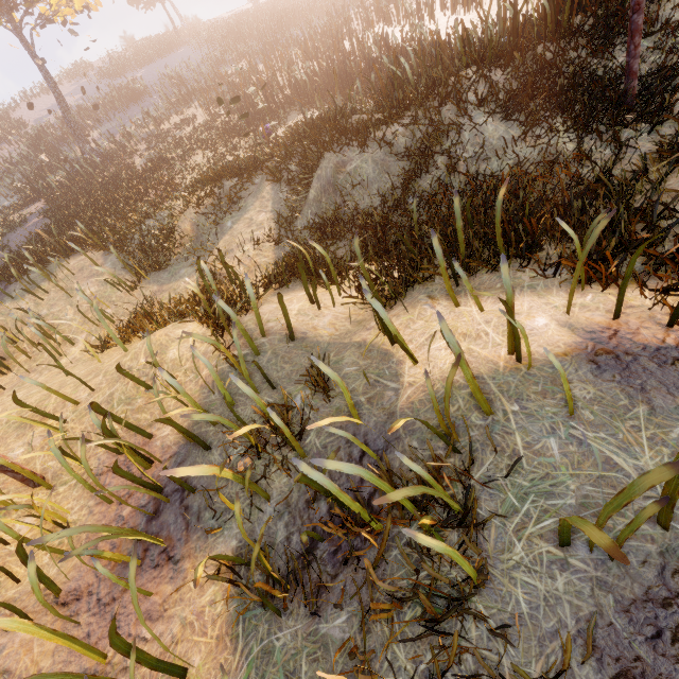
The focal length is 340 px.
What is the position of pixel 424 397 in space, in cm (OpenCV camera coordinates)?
(80, 54, 320)

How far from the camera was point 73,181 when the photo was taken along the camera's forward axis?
56.7 feet

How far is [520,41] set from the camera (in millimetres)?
6914

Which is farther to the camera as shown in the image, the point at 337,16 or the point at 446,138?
the point at 337,16

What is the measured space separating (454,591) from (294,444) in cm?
161

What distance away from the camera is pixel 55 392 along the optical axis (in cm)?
470

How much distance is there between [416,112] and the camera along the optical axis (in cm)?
673

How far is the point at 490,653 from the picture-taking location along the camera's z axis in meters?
1.77

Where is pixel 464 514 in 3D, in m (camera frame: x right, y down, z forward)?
(0.77, 1.07, 2.09)

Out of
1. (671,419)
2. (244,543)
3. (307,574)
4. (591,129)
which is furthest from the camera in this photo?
(591,129)

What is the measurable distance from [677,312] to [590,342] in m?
0.60

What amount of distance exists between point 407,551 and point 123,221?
1235cm

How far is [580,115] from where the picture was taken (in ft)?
17.9

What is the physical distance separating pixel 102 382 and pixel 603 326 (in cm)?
634

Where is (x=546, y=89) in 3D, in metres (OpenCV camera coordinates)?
(3.61, -4.35, 5.91)

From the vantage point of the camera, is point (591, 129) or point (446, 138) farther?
point (446, 138)

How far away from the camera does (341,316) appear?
5164 millimetres

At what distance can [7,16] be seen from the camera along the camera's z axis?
14750mm

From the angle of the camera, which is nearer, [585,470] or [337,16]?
[585,470]

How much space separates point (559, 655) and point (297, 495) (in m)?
2.00

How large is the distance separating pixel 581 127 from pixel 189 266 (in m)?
8.60

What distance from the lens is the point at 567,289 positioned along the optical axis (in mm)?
3375

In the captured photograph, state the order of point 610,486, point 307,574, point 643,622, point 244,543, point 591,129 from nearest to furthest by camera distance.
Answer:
point 643,622 < point 610,486 < point 307,574 < point 244,543 < point 591,129
